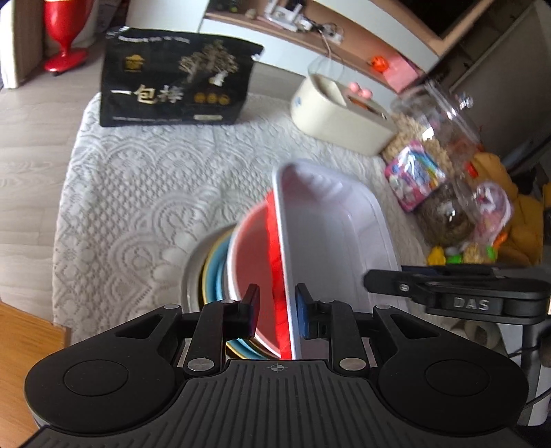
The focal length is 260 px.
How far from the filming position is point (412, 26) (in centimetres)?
129.7

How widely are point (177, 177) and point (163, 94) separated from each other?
130 mm

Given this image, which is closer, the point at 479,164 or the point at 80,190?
the point at 80,190

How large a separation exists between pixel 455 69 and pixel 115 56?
2.694 m

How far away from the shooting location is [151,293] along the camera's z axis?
0.838 feet

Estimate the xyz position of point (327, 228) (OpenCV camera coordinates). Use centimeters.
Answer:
(4.6, 0.1, 22.9)

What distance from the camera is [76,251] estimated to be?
0.231 metres

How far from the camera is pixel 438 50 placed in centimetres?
142.9

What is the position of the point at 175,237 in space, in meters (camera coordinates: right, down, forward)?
(-0.124, 0.012, 0.300)

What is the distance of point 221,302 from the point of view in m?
0.100

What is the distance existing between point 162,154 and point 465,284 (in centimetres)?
38.9

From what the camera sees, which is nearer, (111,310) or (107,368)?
(107,368)

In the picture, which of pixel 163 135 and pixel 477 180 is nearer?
pixel 163 135

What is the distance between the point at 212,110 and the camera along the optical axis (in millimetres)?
381

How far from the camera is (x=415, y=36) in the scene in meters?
1.305

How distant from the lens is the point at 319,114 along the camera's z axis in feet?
1.539

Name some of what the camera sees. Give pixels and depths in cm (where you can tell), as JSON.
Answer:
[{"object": "black bag", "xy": [176, 76], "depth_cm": 30.3}, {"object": "red plate", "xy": [251, 248]}, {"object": "blue plate", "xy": [217, 272], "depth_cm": 22.6}, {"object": "translucent white rectangular tray", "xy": [331, 234], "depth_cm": 22.8}, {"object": "cream tissue box", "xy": [341, 114], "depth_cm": 46.4}, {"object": "grey bowl", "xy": [191, 276], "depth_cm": 25.0}]

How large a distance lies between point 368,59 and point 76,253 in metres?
2.414
